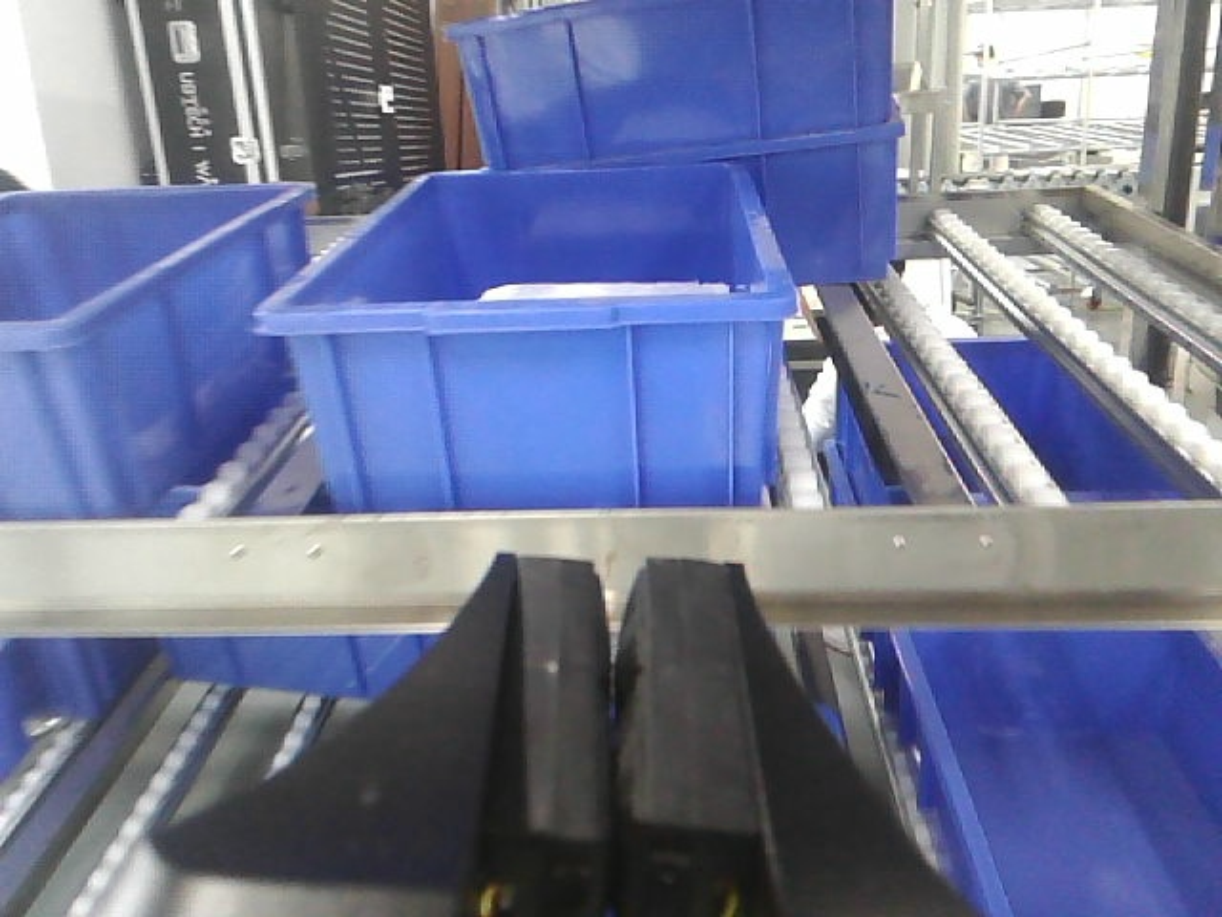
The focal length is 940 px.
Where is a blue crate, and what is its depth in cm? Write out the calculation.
Position in the image: (451, 400)
Edge pixels: (291, 342), (780, 334)
Size in pixels = √((780 − 291)² + (342 − 334)²) = 489 px
True size ≈ 32.6 cm
Distance = focal length × true size ÷ size in pixels = 940 × 32.6 ÷ 489 = 62.7 cm
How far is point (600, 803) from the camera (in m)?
0.081
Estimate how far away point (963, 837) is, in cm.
83.4
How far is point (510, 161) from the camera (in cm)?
110.3
